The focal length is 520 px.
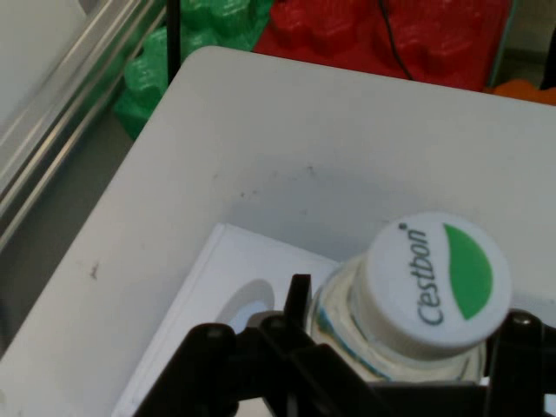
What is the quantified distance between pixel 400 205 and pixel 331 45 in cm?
38.7

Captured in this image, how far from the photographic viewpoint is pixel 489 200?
471 millimetres

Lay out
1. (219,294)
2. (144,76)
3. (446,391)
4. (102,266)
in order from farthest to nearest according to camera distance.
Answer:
(144,76) > (102,266) > (219,294) > (446,391)

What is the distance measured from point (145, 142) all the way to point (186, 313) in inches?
10.10

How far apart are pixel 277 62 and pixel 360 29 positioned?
256mm

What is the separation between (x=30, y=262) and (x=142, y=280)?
10.22 inches

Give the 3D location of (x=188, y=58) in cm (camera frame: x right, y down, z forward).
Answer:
(-10.9, -18.0, 63.5)

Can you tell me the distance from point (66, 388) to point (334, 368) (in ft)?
1.353

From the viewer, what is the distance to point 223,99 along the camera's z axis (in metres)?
0.588

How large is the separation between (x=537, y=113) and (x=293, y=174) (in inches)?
9.44

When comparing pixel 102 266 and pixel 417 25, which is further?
pixel 417 25

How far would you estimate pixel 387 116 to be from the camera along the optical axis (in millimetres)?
537

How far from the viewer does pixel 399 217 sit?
478mm

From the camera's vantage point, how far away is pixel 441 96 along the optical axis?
21.14 inches

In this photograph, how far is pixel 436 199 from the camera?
480 millimetres

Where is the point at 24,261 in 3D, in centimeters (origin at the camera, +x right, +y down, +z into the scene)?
(-31.7, 6.8, 66.3)

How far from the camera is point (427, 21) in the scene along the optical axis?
2.507 feet

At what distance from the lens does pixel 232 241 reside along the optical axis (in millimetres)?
404

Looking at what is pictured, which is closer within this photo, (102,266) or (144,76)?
(102,266)

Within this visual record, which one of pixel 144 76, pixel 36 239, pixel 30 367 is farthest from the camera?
pixel 144 76

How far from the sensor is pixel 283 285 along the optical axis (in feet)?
1.247

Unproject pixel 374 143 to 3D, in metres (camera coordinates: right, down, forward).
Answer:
(0.096, -0.064, 0.523)

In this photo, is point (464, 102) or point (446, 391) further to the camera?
point (464, 102)
